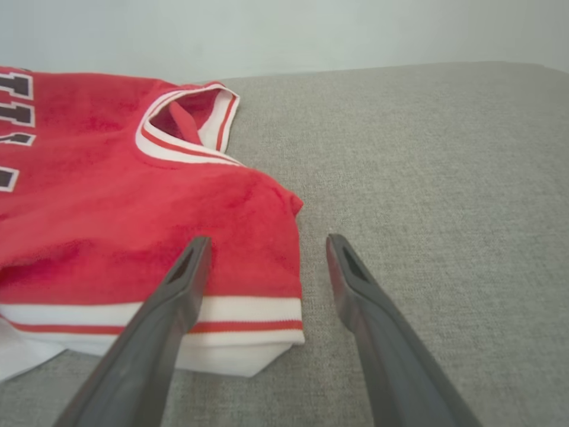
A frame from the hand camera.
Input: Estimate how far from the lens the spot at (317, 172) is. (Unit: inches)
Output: about 7.1 in
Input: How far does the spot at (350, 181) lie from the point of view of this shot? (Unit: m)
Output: about 0.173 m
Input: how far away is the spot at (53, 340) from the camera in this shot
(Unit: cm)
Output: about 10.5 cm
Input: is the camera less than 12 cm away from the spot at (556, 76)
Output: no
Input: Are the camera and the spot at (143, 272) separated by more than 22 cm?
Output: no
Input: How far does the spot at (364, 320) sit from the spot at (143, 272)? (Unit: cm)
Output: about 8.2 cm
